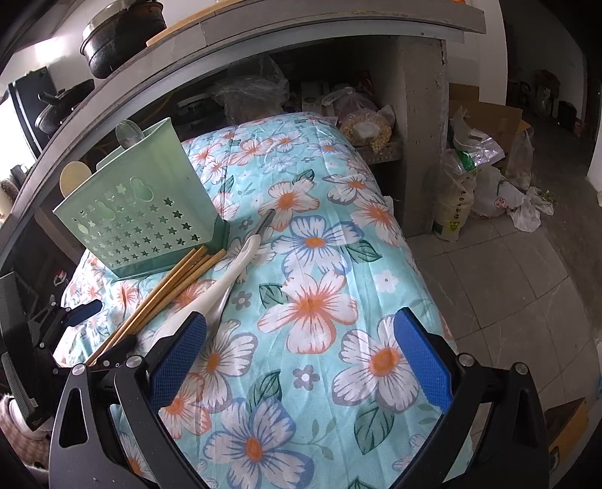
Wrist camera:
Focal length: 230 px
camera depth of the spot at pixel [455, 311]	57.0 cm.
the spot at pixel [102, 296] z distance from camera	23.4 cm.
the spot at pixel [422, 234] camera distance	76.6 cm.
